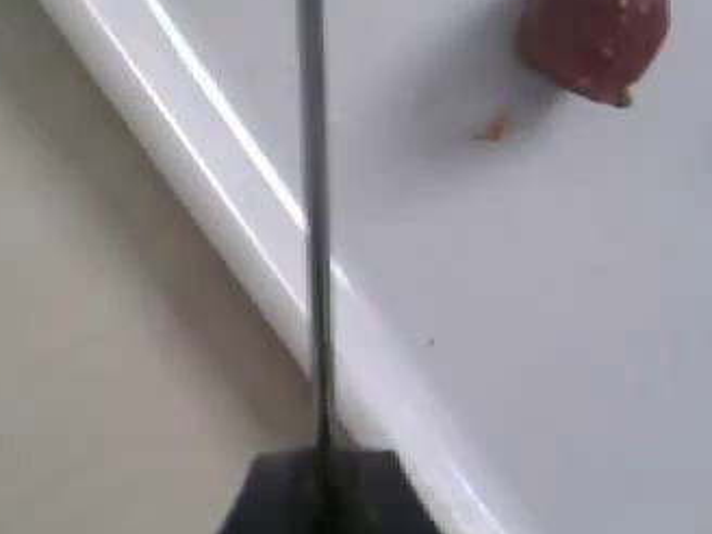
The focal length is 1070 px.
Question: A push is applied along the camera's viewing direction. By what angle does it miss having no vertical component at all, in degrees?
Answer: approximately 75 deg

